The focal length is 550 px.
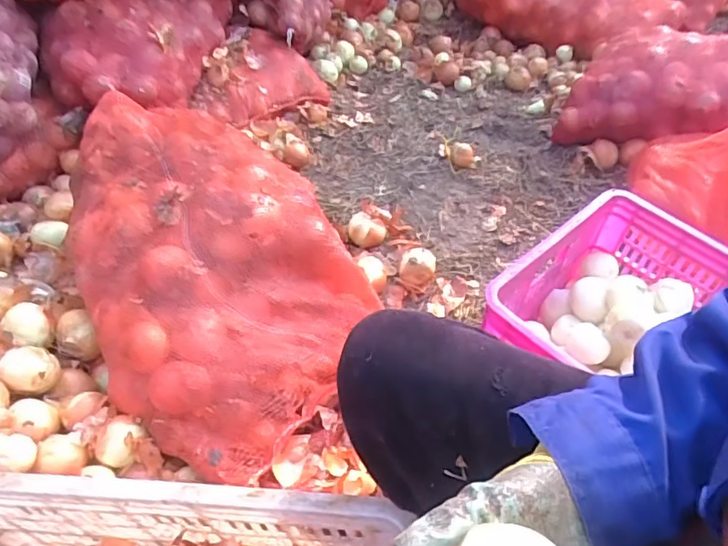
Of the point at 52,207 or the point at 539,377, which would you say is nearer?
the point at 539,377

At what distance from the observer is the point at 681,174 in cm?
109.2

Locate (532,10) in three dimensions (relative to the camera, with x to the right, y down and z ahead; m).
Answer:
(0.649, -1.009, 2.073)

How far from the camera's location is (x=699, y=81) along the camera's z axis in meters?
1.322

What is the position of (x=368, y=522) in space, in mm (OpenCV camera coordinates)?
(5, 239, 522)

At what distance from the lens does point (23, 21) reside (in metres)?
1.189

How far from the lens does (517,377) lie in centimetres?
42.0

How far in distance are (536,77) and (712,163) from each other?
899mm

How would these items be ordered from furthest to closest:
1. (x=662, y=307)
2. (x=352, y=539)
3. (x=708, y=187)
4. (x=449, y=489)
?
1. (x=708, y=187)
2. (x=662, y=307)
3. (x=352, y=539)
4. (x=449, y=489)

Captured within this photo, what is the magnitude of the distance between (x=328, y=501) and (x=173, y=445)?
403mm

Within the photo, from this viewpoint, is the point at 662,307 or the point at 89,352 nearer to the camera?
the point at 662,307

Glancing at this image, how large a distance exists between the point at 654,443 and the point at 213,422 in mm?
659

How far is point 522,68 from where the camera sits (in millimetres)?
1836

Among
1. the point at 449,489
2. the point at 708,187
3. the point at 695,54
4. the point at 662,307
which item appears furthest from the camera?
the point at 695,54

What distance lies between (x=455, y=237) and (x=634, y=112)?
2.008 feet

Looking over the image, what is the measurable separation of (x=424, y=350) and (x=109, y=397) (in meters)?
0.612

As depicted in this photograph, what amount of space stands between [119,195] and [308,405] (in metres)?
0.471

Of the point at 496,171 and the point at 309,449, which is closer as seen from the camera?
the point at 309,449

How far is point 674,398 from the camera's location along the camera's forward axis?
33.5cm

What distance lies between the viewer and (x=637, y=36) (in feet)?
4.916

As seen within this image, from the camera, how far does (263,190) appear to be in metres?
0.919

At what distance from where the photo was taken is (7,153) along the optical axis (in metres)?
1.187

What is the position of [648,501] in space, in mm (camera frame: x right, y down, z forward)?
(163, 131, 298)
